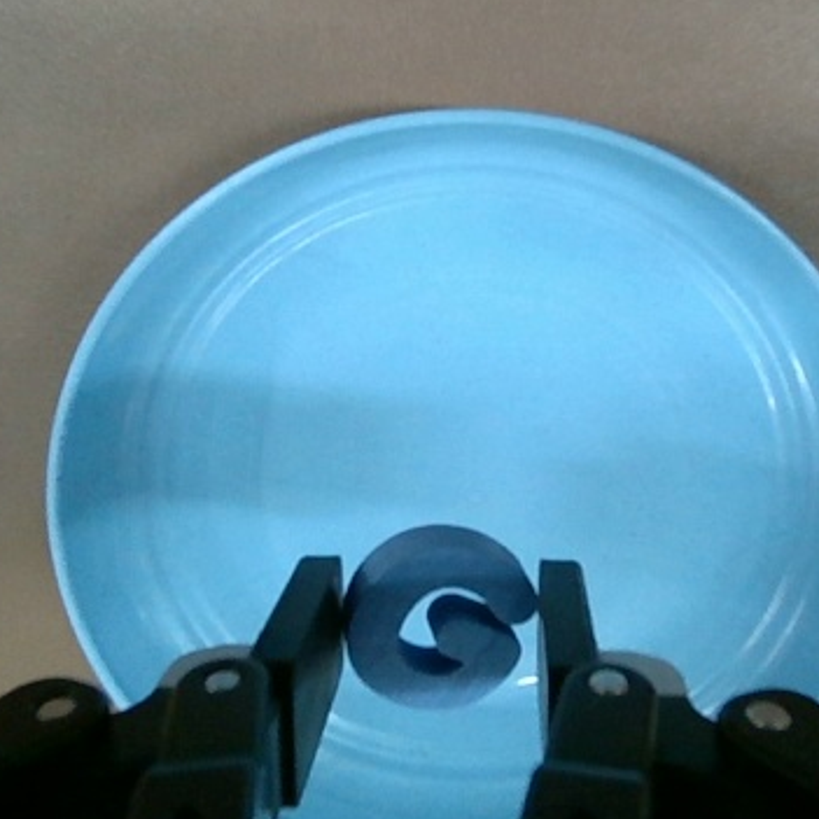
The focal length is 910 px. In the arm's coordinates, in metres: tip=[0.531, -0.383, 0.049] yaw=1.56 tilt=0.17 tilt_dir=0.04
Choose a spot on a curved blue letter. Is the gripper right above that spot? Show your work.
Curved blue letter: pixel (432, 652)
Where the gripper would land: (438, 636)
Offset right in the picture ≈ -0.001 m
Offset up in the picture ≈ 0.003 m
Picture right, in the arm's axes = (cos(yaw), sin(yaw)) = (cos(1.56), sin(1.56)) = (0.011, 1.000)
Picture up, in the arm's axes = (-sin(yaw), cos(yaw)) = (-1.000, 0.011)
Move = offset right · picture right + offset up · picture up = -0.001 · (0.011, 1.000) + 0.003 · (-1.000, 0.011) = (-0.003, -0.001) m
New position = tip + move = (0.531, -0.383) + (-0.003, -0.001) = (0.528, -0.384) m
Length of the move = √((-0.003)² + (-0.001)²) = 0.003 m
Lined up (within 0.02 m)? 0.003 < 0.02, so yes
